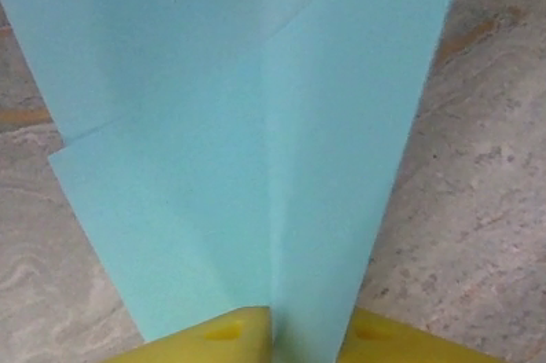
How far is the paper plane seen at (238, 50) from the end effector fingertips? I estimate 5.1 cm.
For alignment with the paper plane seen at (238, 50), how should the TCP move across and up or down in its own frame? Move the gripper 1.0 cm left and 4.3 cm up.
